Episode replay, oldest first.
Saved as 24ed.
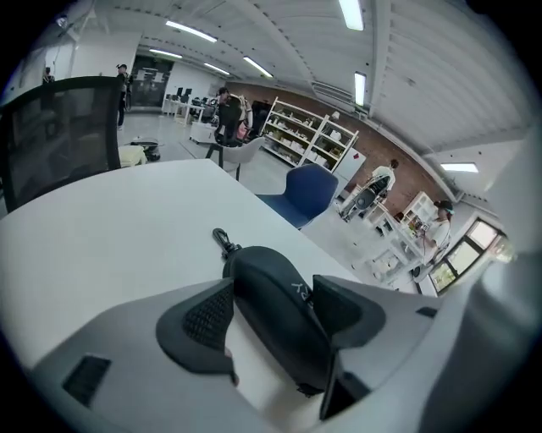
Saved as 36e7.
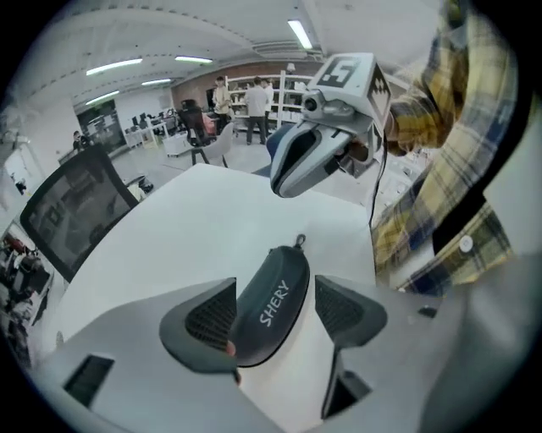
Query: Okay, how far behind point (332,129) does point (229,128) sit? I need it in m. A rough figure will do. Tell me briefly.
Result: About 0.9 meters.
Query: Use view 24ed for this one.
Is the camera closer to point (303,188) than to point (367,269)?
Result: yes
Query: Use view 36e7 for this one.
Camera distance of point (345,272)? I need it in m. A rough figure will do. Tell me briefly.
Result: 0.2 meters, roughly.
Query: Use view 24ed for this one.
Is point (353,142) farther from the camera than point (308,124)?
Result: no
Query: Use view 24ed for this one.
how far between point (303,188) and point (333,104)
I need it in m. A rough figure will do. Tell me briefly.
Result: Looks like 4.1 meters.
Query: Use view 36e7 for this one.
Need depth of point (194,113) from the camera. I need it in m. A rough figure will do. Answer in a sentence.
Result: The camera is 1.5 meters from point (194,113).
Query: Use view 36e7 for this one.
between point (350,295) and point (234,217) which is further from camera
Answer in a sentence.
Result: Point (234,217), it's more distant.
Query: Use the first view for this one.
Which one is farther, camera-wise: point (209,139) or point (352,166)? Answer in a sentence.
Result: Point (352,166) lies farther out.
